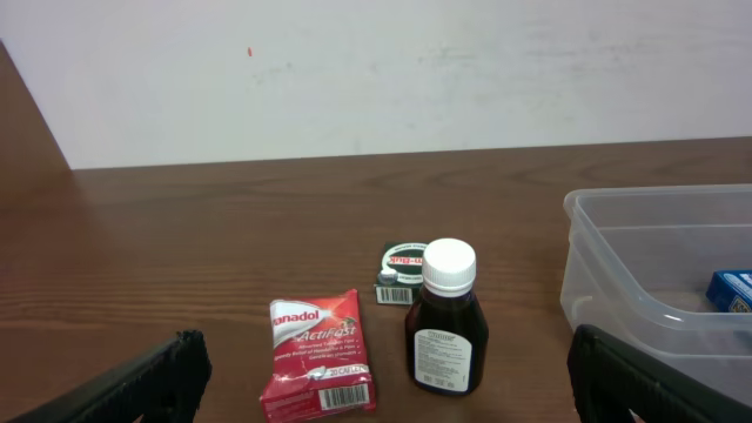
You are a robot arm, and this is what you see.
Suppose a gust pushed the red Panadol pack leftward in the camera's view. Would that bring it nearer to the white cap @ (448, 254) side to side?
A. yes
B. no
B

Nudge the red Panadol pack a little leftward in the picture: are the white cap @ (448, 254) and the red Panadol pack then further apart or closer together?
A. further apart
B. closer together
A

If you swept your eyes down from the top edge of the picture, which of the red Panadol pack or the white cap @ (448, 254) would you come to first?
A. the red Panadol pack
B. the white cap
B

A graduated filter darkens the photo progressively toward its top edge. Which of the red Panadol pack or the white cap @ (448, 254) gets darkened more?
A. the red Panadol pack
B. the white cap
B

